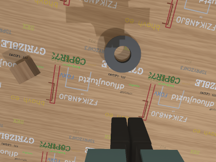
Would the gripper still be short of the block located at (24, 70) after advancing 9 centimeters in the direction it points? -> yes
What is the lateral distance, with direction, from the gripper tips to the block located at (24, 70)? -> left: 17.0 centimeters
